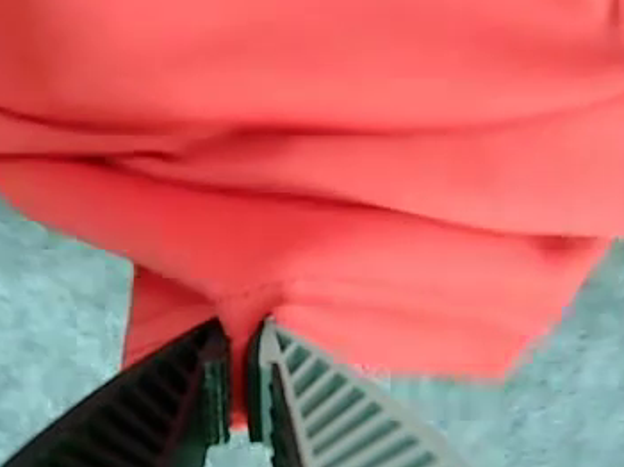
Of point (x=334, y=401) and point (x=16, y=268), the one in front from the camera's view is point (x=334, y=401).
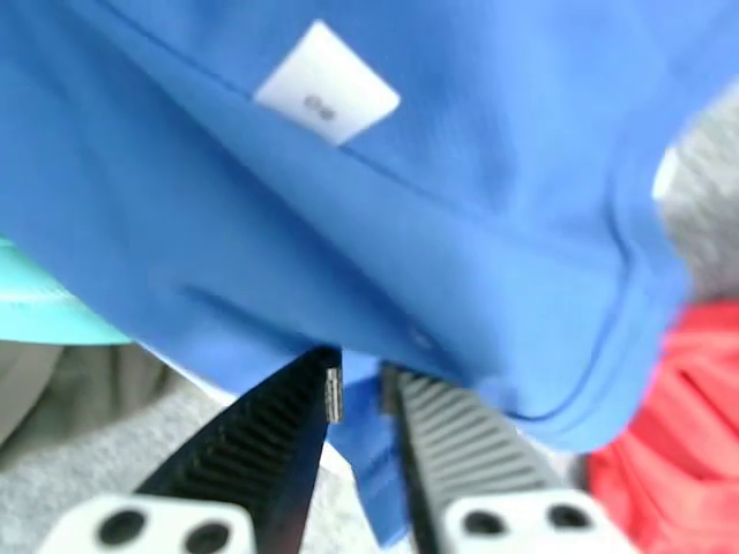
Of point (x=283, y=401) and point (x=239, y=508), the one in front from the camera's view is point (x=239, y=508).
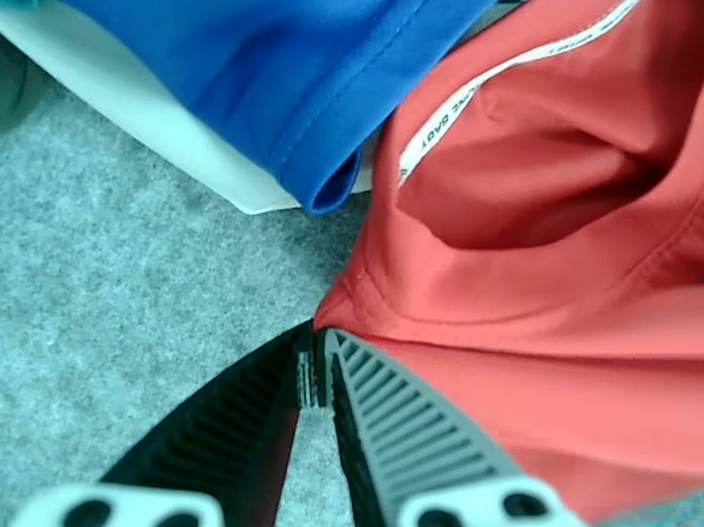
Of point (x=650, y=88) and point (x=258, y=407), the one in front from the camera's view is point (x=258, y=407).
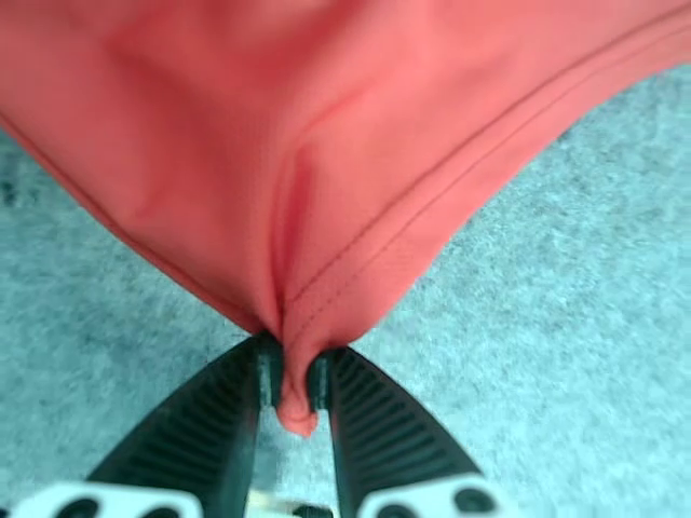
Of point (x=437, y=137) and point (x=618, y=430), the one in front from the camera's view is point (x=437, y=137).
